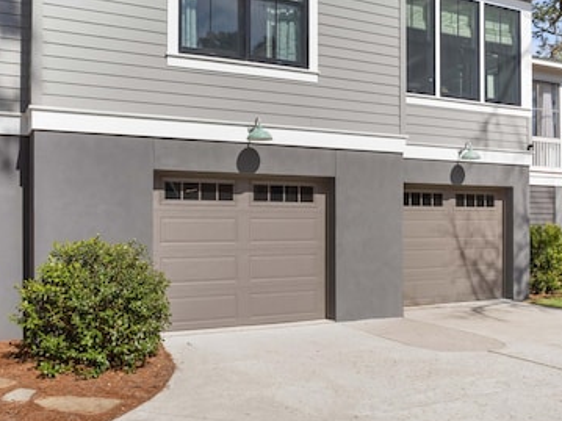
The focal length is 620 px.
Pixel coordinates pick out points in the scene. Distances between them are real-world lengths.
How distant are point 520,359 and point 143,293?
4.23 metres

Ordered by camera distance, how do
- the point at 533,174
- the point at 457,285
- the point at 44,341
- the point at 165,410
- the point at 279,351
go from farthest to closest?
1. the point at 533,174
2. the point at 457,285
3. the point at 279,351
4. the point at 44,341
5. the point at 165,410

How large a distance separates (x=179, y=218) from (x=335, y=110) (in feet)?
9.33

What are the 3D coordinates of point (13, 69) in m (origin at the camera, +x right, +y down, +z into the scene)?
(-3.38, -1.78, 7.98)

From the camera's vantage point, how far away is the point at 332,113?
9226 mm

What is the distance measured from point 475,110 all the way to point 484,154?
808 millimetres

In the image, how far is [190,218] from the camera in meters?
8.41

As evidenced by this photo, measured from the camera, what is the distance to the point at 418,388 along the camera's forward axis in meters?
5.75

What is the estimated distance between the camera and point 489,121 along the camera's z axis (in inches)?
447

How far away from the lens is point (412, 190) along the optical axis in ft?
35.3

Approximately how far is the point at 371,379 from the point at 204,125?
4062 millimetres

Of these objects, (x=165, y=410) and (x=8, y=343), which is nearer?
(x=165, y=410)

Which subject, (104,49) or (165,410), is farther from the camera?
(104,49)

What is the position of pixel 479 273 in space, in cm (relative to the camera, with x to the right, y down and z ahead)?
(370, 117, 1145)

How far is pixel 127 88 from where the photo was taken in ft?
26.0

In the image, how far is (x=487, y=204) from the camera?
11.6 meters

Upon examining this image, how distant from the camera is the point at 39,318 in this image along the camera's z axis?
20.4 feet

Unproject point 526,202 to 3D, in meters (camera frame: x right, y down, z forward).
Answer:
(4.72, -0.15, 11.82)

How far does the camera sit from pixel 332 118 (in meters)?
9.23

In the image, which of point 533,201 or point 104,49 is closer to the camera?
point 104,49

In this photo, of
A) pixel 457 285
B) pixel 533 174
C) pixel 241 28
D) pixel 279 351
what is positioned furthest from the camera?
pixel 533 174

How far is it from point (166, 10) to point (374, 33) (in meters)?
3.28

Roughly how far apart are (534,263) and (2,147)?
33.0 feet
